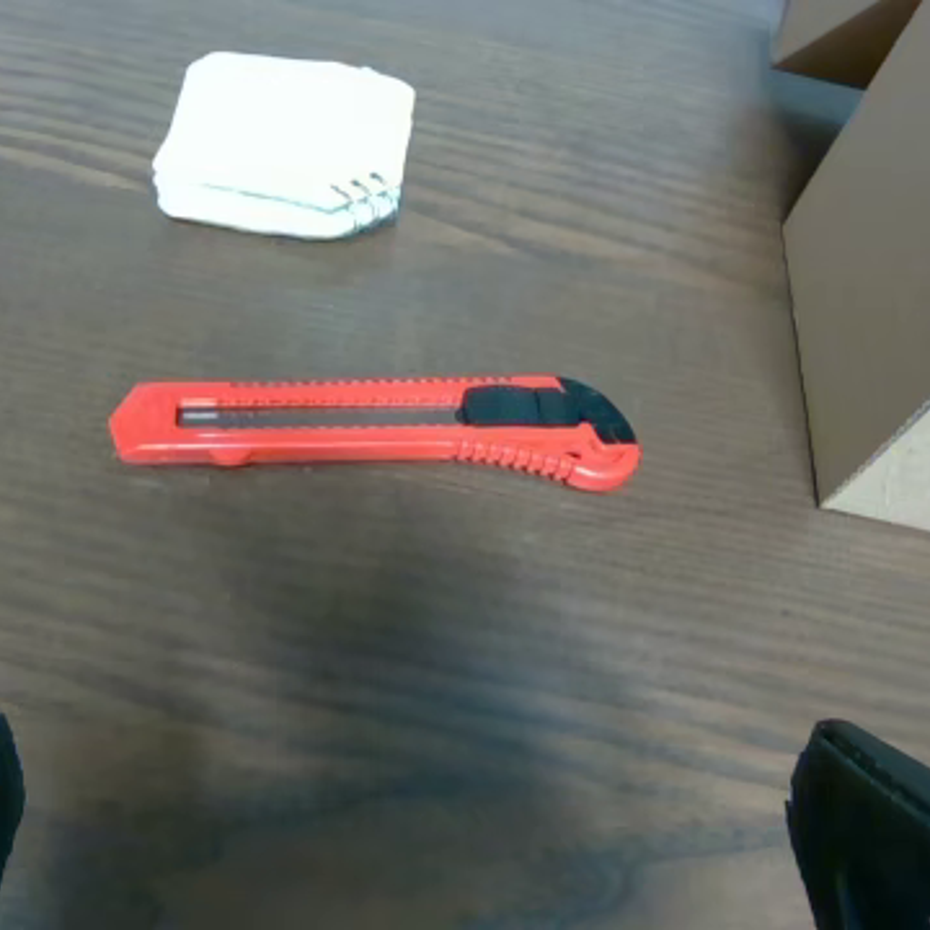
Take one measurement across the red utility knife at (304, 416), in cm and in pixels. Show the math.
True size ≈ 14.4 cm
Edges: (121, 406), (634, 436)
Apparent size = √((634 − 121)² + (436 − 406)²) = 514 px
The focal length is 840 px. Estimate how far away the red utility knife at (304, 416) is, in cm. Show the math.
Depth = focal length × true size ÷ apparent size = 840 × 14.4 ÷ 514 = 23.5 cm
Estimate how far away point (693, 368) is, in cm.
27.8
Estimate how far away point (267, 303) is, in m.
0.27
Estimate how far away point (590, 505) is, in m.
0.24
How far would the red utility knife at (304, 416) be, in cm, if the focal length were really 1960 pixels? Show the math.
Depth = focal length × true size ÷ apparent size = 1960 × 14.4 ÷ 514 = 54.9 cm
